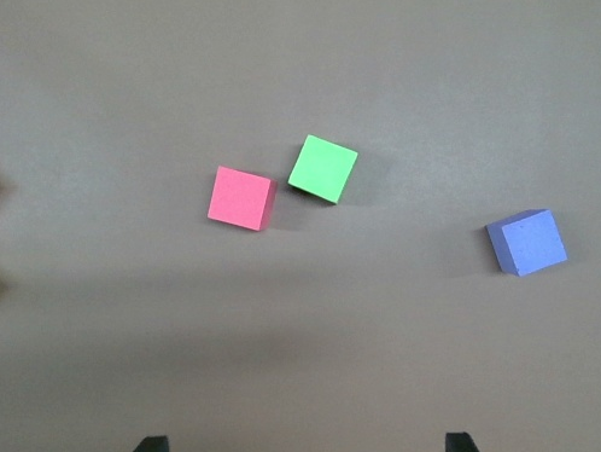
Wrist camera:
**Question:** To stop the green block at pixel (322,166) from being pushed sideways into the purple block at pixel (526,241), which side of the green block at pixel (322,166) should a stopper go on, left or right, as the camera sees it?
**Answer:** Right

**Question:** Which would a vertical shutter slit moving right-to-left across the frame expose last, the purple block at pixel (526,241) or the deep pink block at pixel (243,196)?
**Answer:** The deep pink block

**Question:** Measuring in pixels up from the bottom edge of the photo, is the green block at pixel (322,166) at a lesser height than the purple block at pixel (526,241)?
**Answer:** No

